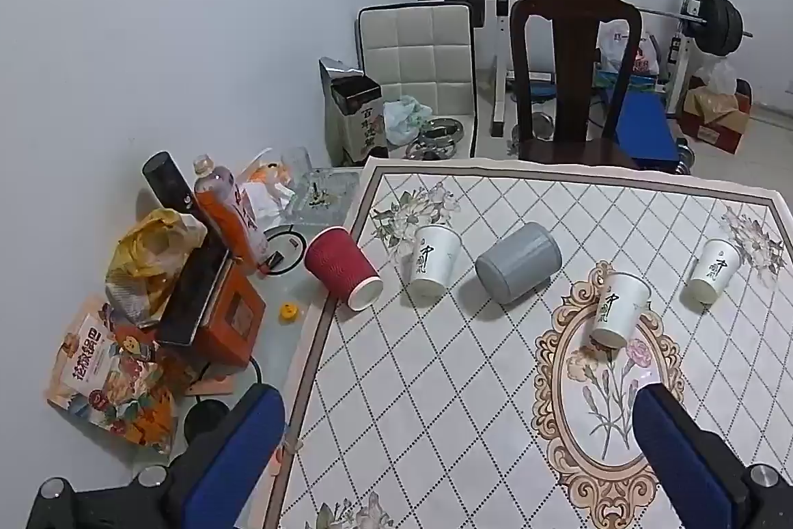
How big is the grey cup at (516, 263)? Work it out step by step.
Actual size ≈ 12.0 cm
Edges: (483, 285), (553, 240)
Size in pixels = √((553 - 483)² + (285 - 240)²) = 83 px
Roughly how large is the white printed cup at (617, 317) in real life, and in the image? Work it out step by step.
Actual size ≈ 10.7 cm
Edges: (608, 348), (632, 274)
Size in pixels = √((632 - 608)² + (348 - 274)²) = 78 px
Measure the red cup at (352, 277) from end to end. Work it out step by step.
Actual size ≈ 13.1 cm
Edges: (314, 237), (375, 300)
Size in pixels = √((375 - 314)² + (300 - 237)²) = 88 px
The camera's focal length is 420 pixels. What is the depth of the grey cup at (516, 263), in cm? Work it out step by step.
Distance = focal length × actual size / size in pixels = 420 × 12.0 / 83 = 60.7 cm
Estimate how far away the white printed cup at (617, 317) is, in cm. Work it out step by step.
Distance = focal length × actual size / size in pixels = 420 × 10.7 / 78 = 57.6 cm
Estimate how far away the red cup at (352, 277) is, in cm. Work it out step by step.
Distance = focal length × actual size / size in pixels = 420 × 13.1 / 88 = 62.5 cm
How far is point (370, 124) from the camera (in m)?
1.193
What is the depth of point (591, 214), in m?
0.719
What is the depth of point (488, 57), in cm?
222.3
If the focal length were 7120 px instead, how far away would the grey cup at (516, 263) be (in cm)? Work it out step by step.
Distance = focal length × actual size / size in pixels = 7120 × 12.0 / 83 = 1029.4 cm
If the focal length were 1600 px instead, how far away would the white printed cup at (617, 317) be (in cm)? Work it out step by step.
Distance = focal length × actual size / size in pixels = 1600 × 10.7 / 78 = 219.5 cm
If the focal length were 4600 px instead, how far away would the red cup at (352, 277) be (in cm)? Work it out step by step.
Distance = focal length × actual size / size in pixels = 4600 × 13.1 / 88 = 684.8 cm
